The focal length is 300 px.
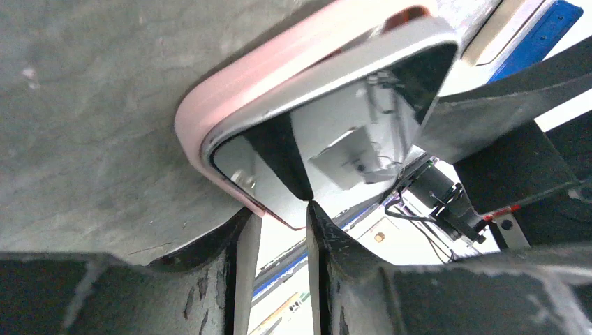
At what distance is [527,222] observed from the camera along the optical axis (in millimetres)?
164

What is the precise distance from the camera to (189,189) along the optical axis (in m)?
0.103

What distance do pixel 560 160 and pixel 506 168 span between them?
0.078ft

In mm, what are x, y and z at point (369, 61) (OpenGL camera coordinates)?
(19, 27, -76)

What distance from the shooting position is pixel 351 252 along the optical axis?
82mm

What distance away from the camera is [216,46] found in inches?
2.74

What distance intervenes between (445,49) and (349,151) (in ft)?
0.159

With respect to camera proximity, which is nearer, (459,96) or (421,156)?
(459,96)

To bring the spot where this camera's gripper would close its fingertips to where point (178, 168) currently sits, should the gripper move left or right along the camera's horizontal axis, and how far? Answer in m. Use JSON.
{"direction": "left", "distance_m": 0.029}

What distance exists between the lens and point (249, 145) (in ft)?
0.271

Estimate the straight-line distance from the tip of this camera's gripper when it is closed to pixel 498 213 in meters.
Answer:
0.124

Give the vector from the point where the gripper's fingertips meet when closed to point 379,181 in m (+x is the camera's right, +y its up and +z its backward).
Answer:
(0.056, 0.010, -0.031)

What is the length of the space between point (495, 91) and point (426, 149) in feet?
0.143

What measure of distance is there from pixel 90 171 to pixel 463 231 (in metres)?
0.506

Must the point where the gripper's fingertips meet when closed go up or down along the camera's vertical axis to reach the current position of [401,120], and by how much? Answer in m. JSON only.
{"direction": "up", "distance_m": 0.036}

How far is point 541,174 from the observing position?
0.515ft

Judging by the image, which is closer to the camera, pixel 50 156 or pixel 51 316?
pixel 51 316

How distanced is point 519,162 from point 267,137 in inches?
6.17

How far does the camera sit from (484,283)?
33 mm

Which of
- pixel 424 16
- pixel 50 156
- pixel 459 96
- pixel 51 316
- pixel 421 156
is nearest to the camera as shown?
pixel 51 316

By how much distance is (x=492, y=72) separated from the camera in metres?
0.408

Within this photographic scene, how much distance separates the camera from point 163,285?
44mm

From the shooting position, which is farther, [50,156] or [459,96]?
[459,96]

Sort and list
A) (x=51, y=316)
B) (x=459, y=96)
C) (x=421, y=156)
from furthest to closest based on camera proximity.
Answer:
(x=421, y=156) > (x=459, y=96) > (x=51, y=316)

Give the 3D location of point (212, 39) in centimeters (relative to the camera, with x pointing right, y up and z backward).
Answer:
(-1.9, 2.9, -6.8)

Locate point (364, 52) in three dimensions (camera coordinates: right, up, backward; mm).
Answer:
(18, 30, -77)

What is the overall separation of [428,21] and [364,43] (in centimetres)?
1.8
